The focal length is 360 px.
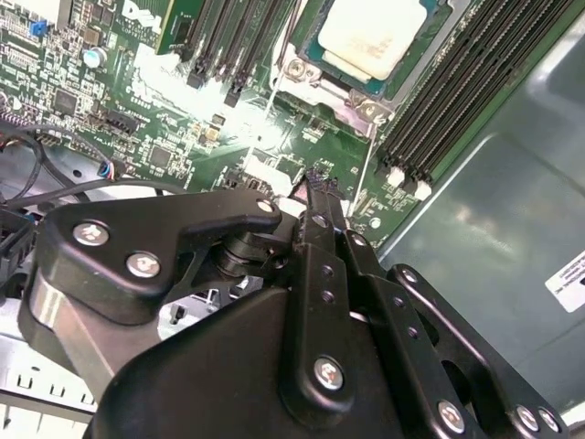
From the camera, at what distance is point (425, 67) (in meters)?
0.193

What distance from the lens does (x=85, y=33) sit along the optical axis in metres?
0.181

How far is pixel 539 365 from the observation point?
133mm

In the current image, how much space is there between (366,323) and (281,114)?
0.148 metres

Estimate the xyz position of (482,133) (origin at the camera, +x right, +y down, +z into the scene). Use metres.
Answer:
(0.113, -0.050, 0.213)

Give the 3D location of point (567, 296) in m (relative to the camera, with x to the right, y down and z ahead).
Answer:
(0.104, 0.030, 0.135)

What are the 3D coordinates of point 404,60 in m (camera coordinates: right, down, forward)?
(0.060, -0.083, 0.191)

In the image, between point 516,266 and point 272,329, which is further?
point 516,266

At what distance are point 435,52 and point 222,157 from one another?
0.436ft

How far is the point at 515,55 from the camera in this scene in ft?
0.622

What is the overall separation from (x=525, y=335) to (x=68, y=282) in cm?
15.9

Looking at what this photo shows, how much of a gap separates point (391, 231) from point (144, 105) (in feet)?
0.587

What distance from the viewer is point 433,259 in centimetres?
21.3

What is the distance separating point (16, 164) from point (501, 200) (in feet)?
0.969

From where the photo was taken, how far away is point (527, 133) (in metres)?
0.184

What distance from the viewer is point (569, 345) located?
127 mm

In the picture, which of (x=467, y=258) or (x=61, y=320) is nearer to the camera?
(x=61, y=320)

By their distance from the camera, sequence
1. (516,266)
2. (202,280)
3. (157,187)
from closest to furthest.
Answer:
(202,280)
(516,266)
(157,187)

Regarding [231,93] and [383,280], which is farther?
[231,93]

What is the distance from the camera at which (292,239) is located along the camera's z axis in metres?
0.120

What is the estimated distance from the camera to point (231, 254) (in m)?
0.108

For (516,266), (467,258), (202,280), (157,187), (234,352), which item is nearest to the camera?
(234,352)

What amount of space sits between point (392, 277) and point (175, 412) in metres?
0.084
